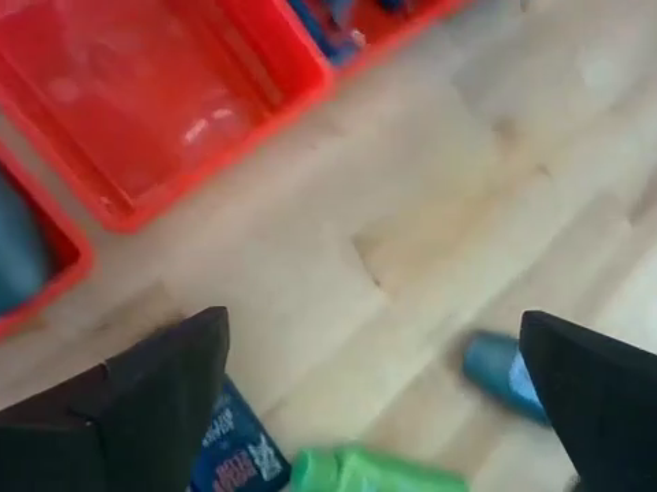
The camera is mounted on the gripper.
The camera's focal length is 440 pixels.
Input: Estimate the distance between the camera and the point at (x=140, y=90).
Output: 22.0cm
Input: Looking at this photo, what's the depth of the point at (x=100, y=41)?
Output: 21.6cm
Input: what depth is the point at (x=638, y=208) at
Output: 34.3cm
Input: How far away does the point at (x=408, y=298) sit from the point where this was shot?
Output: 26.5cm
